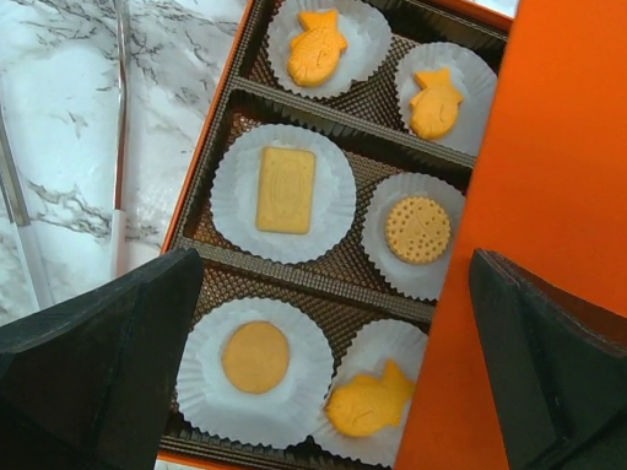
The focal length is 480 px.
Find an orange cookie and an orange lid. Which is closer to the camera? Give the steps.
Orange cookie: pixel (417, 222), depth ≈ 33.9 cm
Orange lid: pixel (609, 182), depth ≈ 17.9 cm
Compare the depths: 17.9 < 33.9
Closer to the camera: orange lid
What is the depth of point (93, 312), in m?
0.093
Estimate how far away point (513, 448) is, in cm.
11.3
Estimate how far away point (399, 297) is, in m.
0.330
